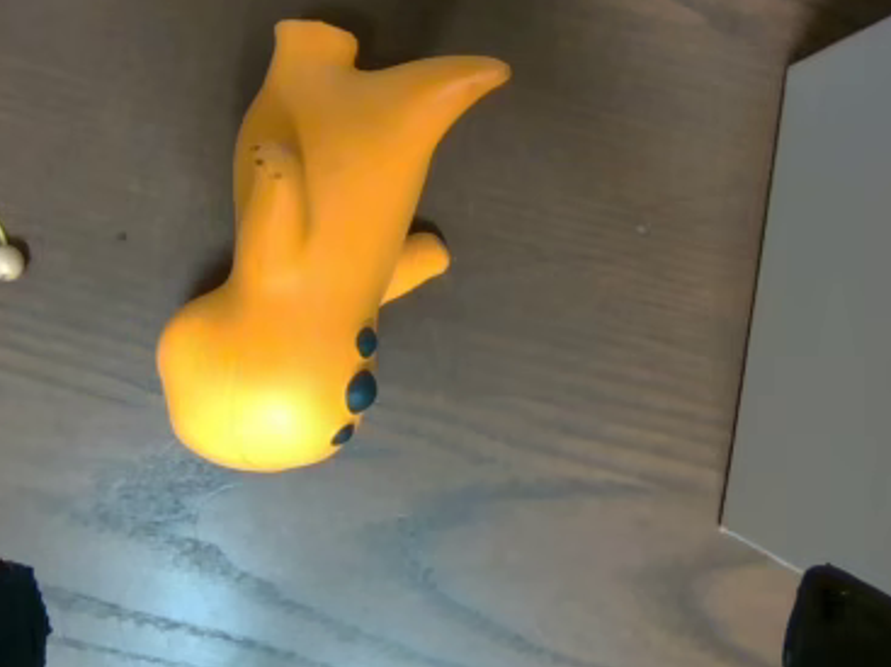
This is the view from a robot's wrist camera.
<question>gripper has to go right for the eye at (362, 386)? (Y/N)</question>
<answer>N</answer>
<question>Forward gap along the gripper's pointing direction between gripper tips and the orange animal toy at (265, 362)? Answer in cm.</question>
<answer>12.9 centimeters</answer>
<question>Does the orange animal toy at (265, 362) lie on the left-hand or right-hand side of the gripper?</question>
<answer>left</answer>
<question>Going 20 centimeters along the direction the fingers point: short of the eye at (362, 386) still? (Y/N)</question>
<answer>N</answer>
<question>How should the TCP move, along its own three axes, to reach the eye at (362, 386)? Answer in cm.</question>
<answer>left 1.2 centimeters, down 4.7 centimeters and forward 13.4 centimeters</answer>
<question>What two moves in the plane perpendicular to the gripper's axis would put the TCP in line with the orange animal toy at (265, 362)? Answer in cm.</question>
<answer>left 3.9 centimeters and down 3.7 centimeters</answer>
